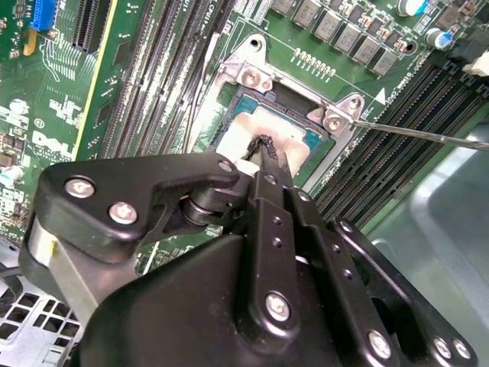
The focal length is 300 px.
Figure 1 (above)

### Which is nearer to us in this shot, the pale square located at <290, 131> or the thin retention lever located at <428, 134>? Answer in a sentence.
Comparing the pale square located at <290, 131> with the thin retention lever located at <428, 134>, the nearer to the camera is the thin retention lever.

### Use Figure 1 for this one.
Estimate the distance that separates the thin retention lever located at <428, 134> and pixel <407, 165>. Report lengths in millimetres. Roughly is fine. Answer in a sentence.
In the real scene, the thin retention lever located at <428, 134> and pixel <407, 165> are separated by 61 mm, point to point.

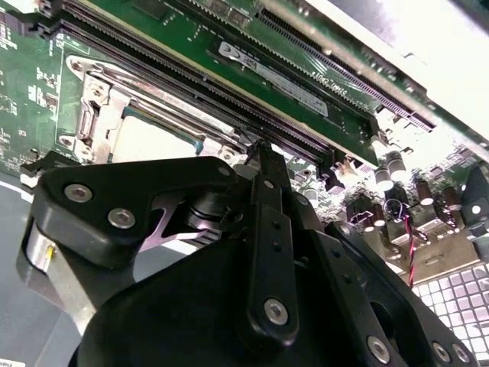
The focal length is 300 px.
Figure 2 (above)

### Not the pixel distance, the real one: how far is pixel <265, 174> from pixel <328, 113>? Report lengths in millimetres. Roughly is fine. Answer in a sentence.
Pixel <265, 174> and pixel <328, 113> sit about 37 mm from each other.

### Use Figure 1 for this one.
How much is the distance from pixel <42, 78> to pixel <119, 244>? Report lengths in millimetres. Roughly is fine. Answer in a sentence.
The distance from pixel <42, 78> to pixel <119, 244> is 125 mm.

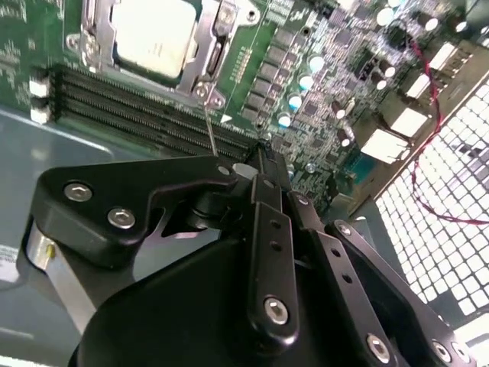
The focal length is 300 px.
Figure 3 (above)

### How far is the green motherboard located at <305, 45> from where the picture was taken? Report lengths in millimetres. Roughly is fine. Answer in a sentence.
In this image, the depth of the green motherboard located at <305, 45> is roughly 178 mm.

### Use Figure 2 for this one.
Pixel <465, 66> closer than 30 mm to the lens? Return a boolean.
false

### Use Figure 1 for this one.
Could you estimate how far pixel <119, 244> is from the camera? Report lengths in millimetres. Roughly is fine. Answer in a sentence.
Seen from the camera, pixel <119, 244> lies at a depth of 68 mm.

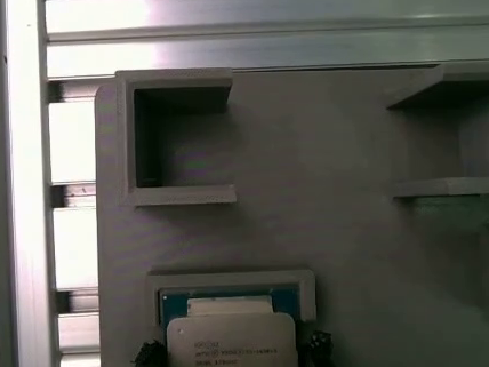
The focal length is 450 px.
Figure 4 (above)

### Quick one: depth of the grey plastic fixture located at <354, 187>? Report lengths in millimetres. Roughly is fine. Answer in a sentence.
From the lens, the grey plastic fixture located at <354, 187> is about 171 mm away.

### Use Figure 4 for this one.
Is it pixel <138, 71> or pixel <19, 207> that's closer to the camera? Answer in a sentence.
In the depth comparison of pixel <138, 71> and pixel <19, 207>, the closer one is pixel <138, 71>.

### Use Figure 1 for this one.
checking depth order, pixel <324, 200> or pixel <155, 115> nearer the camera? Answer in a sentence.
In the comparison between pixel <324, 200> and pixel <155, 115>, the closer to the camera is pixel <155, 115>.

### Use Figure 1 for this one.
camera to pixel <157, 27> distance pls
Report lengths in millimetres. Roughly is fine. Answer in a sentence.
The depth of pixel <157, 27> is 133 mm.

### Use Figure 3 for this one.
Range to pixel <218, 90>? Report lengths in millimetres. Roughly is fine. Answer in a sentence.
The picture puts pixel <218, 90> at a depth of 199 mm.

